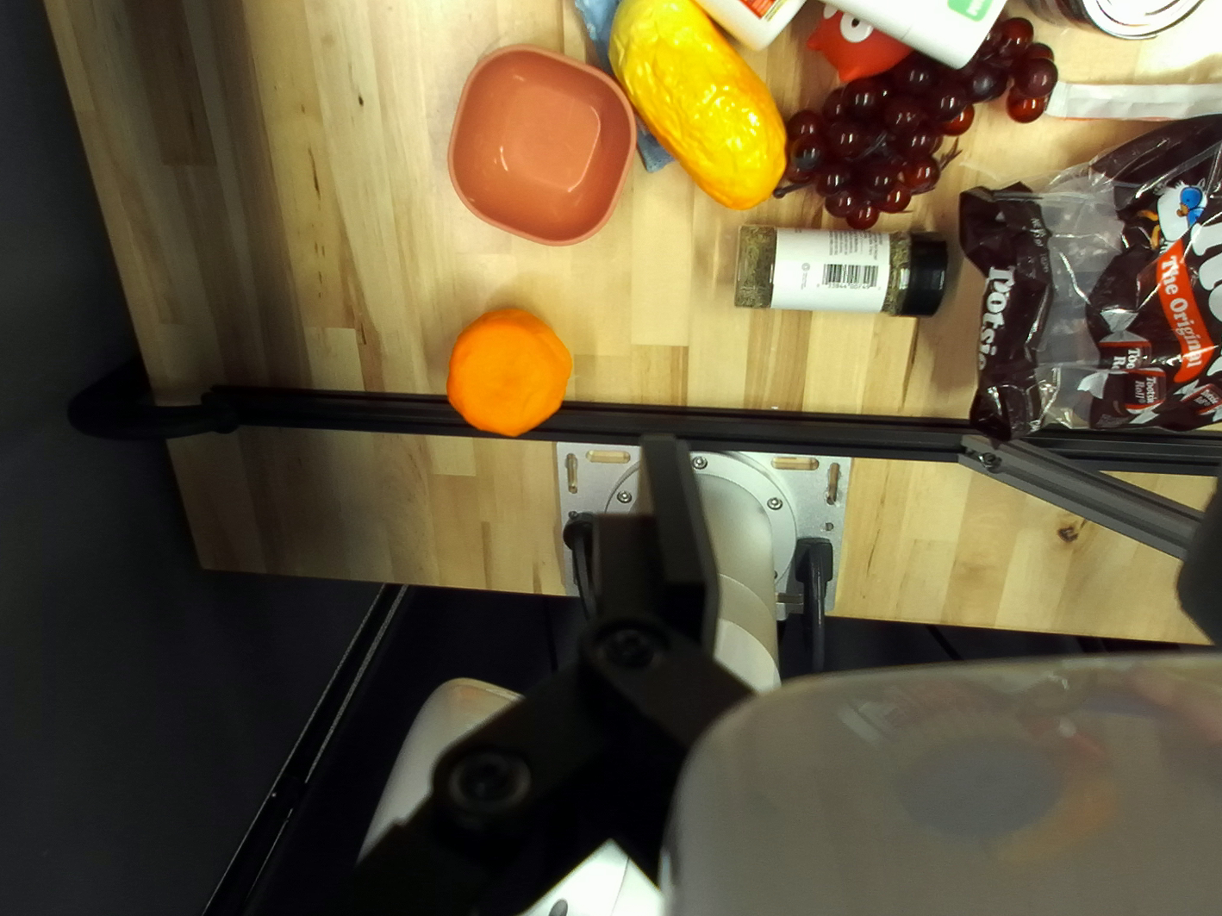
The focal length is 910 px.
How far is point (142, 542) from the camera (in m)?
0.674
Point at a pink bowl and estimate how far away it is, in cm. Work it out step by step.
Position in the image: (545, 117)
Edge pixels: (511, 232), (569, 59)
Size in the image = sqrt((569 - 511)**2 + (232 - 59)**2) = 182 px
Real size ~ 9.4 cm
Depth = focal length * real size / size in the image = 910 * 9.4 / 182 = 47.0 cm
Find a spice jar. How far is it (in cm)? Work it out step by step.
Position in the image: (809, 270)
Edge pixels: (737, 265), (947, 276)
Size in the image = sqrt((947 - 737)**2 + (276 - 265)**2) = 210 px
Real size ~ 10.7 cm
Depth = focal length * real size / size in the image = 910 * 10.7 / 210 = 46.4 cm
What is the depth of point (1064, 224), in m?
0.436
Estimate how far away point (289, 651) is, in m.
0.907
